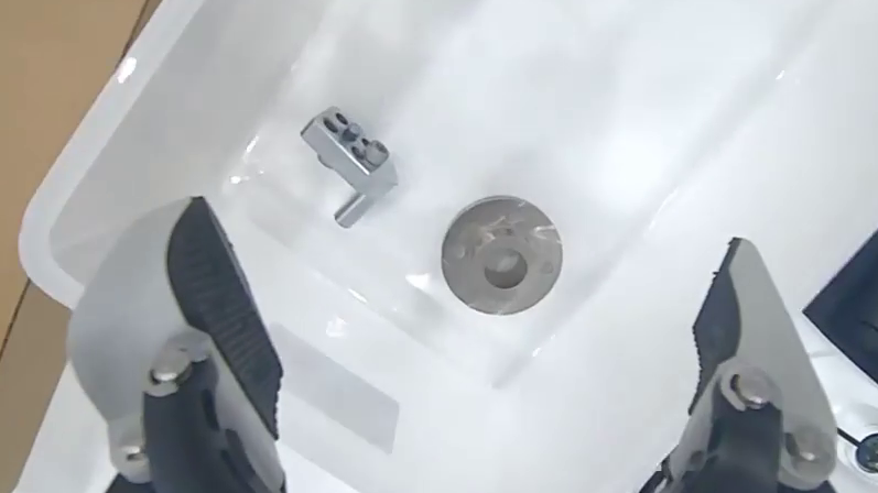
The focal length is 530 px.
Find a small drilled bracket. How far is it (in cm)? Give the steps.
Pixel: (350, 160)
Endpoints: (330, 108), (370, 207)
Apparent size = √((370 - 330)² + (207 - 108)²) = 107 px
Physical size ≈ 4.7 cm
Distance from the camera = focal length × physical size / apparent size = 530 × 4.7 / 107 = 23.3 cm
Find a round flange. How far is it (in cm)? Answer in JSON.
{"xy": [503, 273], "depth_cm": 24.1}
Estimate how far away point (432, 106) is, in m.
0.236
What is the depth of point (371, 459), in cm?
17.4
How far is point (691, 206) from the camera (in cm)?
25.0
